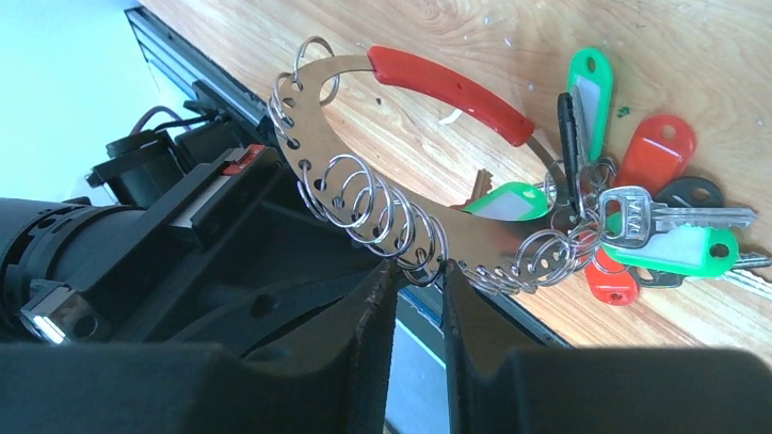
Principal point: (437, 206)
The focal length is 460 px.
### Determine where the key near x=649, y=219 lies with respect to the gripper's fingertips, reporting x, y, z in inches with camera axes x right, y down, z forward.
(3.4, -0.6, 0.9)

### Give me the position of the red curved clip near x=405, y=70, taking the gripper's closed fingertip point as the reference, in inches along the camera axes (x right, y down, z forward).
(-0.2, -2.8, 1.0)

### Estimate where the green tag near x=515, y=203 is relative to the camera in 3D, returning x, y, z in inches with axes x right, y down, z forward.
(1.3, -0.1, 7.6)

